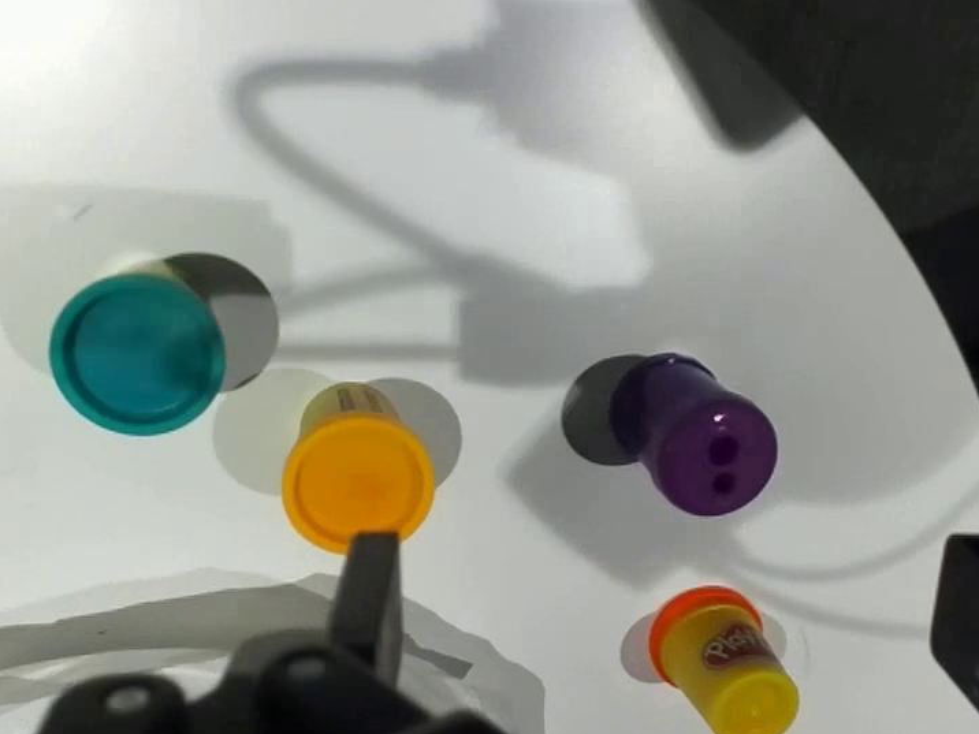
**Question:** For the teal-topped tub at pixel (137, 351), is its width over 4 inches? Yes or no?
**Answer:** No

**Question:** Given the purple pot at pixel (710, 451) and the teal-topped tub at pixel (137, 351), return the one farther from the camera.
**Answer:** purple pot

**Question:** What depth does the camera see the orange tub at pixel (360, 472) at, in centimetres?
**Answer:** 33.5

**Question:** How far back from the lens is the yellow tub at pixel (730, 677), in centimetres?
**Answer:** 39.8

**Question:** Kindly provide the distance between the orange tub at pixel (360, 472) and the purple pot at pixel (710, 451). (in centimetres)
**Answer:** 12.3

